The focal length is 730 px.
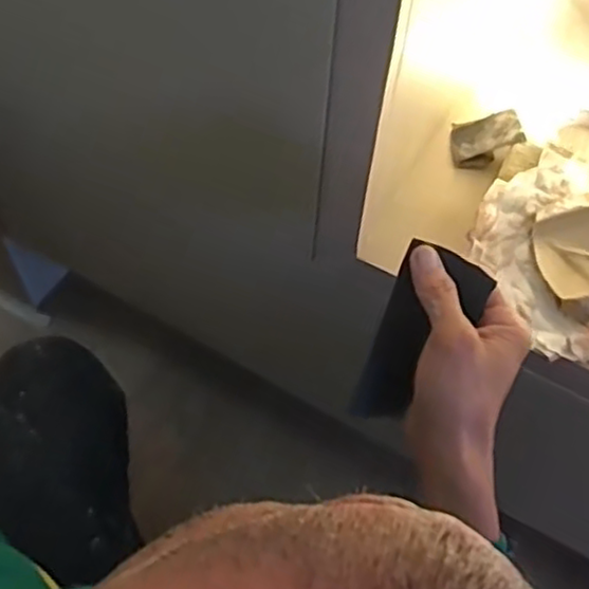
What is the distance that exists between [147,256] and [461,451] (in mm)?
614

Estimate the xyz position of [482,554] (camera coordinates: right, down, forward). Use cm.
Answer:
(2.3, 3.2, 9.0)

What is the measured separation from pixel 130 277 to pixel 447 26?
0.509m

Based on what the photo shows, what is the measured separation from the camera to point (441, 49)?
748 millimetres

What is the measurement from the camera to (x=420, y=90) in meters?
0.732

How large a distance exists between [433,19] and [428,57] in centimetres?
4.1

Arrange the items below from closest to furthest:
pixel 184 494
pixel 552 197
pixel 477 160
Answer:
pixel 552 197, pixel 477 160, pixel 184 494

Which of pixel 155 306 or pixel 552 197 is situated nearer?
pixel 552 197

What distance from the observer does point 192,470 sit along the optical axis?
3.513 feet

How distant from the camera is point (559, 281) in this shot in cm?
60.7

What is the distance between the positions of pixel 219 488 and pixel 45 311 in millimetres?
407

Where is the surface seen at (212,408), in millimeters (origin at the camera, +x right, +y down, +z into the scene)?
(-120, 166, 1075)

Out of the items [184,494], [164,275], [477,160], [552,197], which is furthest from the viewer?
[184,494]

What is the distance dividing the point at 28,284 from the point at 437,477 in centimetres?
91.3

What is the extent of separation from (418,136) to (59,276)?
2.384 ft

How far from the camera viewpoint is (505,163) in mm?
672

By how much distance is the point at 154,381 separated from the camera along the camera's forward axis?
3.905 feet

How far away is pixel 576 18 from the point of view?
2.248ft

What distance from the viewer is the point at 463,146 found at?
0.701 metres

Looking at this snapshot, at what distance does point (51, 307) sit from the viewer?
120.3 centimetres

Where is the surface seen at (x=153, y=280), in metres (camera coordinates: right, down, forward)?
(-0.184, -0.018, 0.966)

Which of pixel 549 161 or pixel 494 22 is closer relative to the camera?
pixel 549 161

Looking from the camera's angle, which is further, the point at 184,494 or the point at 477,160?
the point at 184,494
